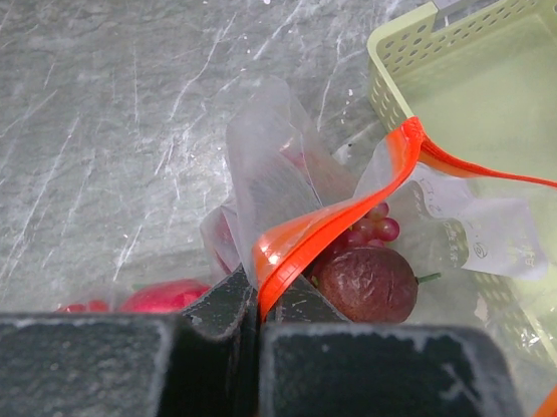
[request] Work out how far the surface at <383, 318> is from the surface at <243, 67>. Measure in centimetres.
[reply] Approximately 27.4 cm.
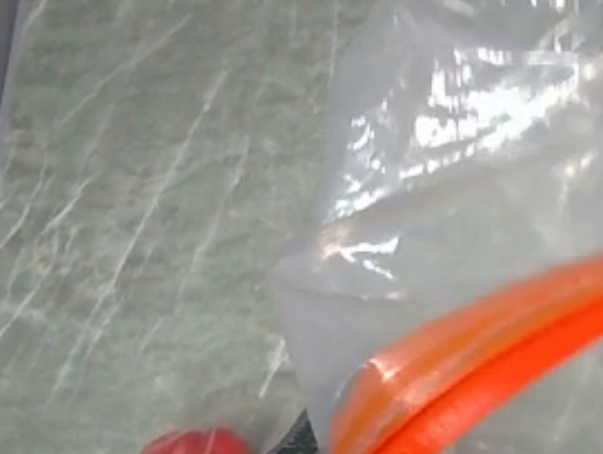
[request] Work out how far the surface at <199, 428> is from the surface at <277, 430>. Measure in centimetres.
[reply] Approximately 4.1 cm.
